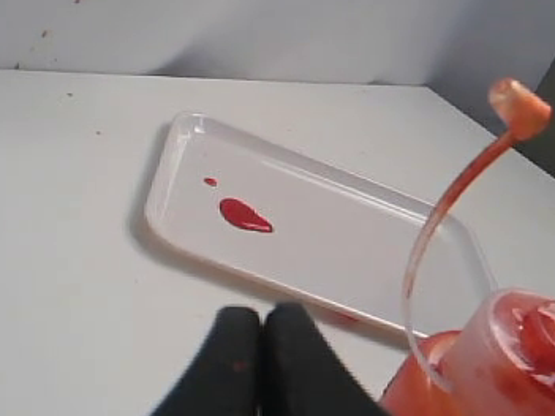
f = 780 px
How far away does the point at <245, 30> sit from the point where this was shot? No need to be exact.
=> I'd estimate 707 mm.
Give me the depth of the point at <331, 196>. No need to be exact.
=> The camera is 616 mm from the point at <331, 196>.
What is the depth value of the point at <26, 86>? No need to be exact.
=> 564 mm, roughly.
How much is the distance from the point at <334, 377> to the point at <26, 86>? No need to be exact.
=> approx 516 mm
depth of the point at <24, 83> relative to the point at <334, 377>, how much more
No need to be exact.
=> About 471 mm further away.
Would the point at <143, 359> be more than 200 mm from the camera in this shot?
=> yes
Work out how far the point at <24, 83> is from the point at <141, 228>. No need to be exact.
=> Just about 173 mm.
